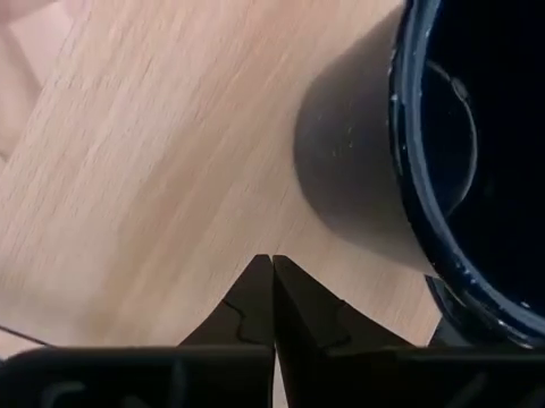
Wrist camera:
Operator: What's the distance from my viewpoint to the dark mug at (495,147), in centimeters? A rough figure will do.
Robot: 16 centimeters.
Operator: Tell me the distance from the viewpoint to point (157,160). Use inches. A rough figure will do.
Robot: 6 inches.
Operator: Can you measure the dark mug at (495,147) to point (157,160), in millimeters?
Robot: 141 millimeters.
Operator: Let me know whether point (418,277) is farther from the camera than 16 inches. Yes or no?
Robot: No.
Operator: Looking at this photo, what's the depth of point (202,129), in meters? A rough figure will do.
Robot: 0.14 meters.
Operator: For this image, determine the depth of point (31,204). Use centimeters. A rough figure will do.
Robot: 13 centimeters.
